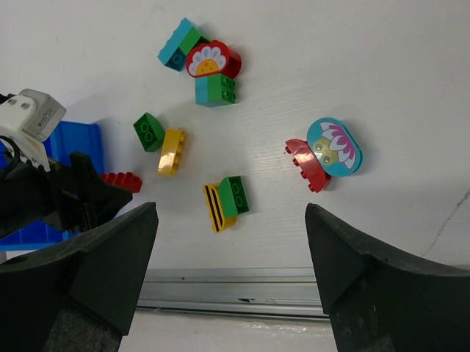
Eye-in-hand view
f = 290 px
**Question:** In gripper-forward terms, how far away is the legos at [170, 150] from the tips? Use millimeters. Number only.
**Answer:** 188

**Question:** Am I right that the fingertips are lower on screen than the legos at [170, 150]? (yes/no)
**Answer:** yes

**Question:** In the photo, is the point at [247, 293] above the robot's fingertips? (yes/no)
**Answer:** no

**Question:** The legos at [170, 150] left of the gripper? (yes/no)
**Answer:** yes

